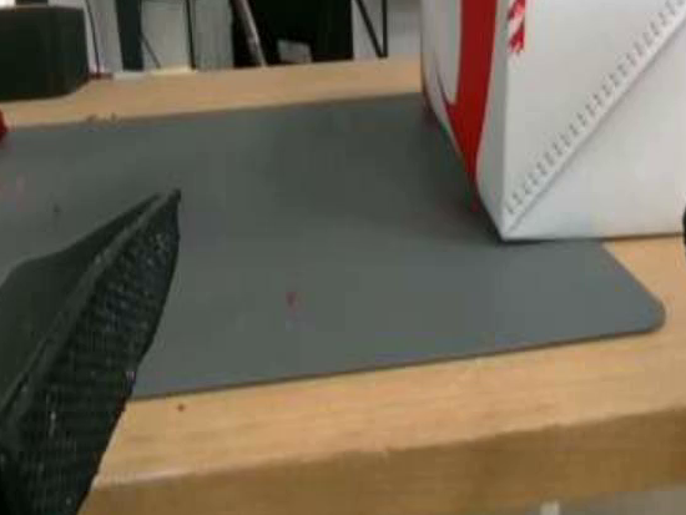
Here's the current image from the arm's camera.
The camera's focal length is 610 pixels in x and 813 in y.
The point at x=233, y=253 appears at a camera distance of 29.4 cm.
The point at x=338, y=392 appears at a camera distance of 19.5 cm.
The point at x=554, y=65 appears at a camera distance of 25.0 cm.
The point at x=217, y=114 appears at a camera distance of 57.3 cm.
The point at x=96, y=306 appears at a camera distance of 9.0 cm.
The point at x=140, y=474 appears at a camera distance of 17.3 cm.
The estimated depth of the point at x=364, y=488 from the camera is 17.2 cm.
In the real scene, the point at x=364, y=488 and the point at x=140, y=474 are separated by 6.2 cm, point to point.
